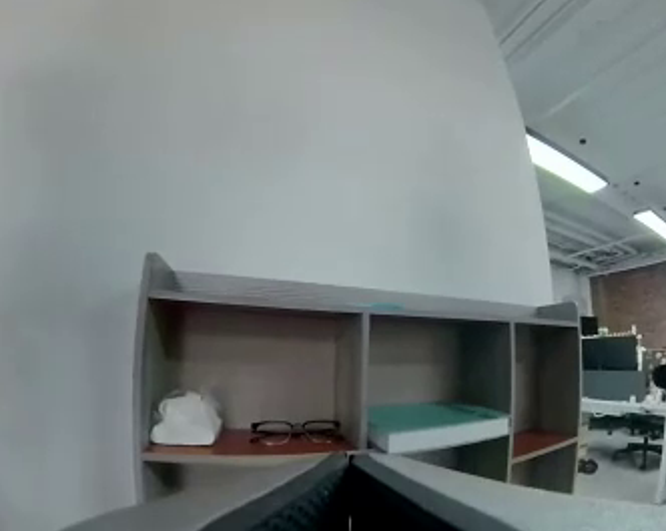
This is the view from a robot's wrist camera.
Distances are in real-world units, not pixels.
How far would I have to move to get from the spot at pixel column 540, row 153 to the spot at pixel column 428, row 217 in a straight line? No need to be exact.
160 cm
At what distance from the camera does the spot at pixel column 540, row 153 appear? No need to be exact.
167 cm
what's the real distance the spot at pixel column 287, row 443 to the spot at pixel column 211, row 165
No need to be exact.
51 cm
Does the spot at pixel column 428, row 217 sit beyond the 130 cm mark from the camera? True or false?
false
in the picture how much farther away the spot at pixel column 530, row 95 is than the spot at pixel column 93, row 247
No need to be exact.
129 cm
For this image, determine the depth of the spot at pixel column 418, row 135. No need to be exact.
73 cm
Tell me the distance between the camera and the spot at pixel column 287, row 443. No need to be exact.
39 cm
